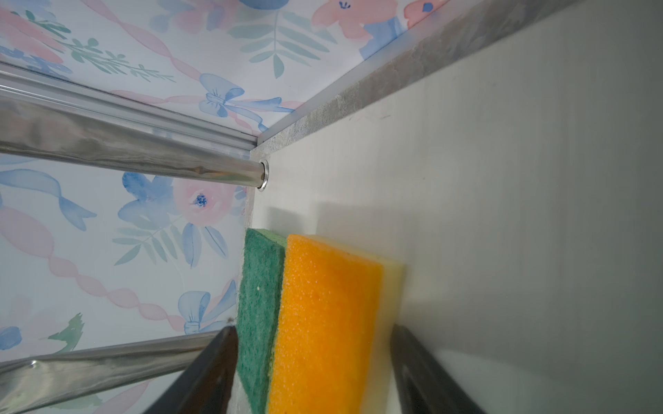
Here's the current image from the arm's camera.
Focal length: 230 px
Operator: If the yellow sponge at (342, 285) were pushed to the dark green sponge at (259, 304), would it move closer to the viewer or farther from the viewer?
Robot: farther
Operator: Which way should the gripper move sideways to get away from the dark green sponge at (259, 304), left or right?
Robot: right
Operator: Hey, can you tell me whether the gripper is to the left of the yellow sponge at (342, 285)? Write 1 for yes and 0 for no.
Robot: 1
